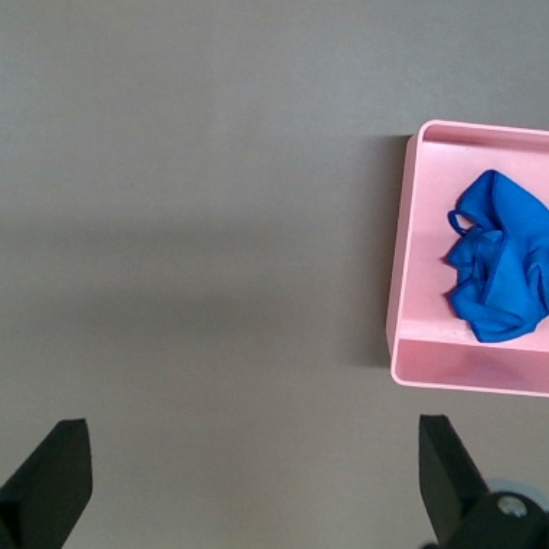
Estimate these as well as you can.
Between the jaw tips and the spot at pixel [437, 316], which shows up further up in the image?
The spot at pixel [437, 316]
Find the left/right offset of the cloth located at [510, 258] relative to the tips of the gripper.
Right 23.1 cm
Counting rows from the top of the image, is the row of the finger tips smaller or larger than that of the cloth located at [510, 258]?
Larger
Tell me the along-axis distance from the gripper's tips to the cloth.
About 38.4 cm
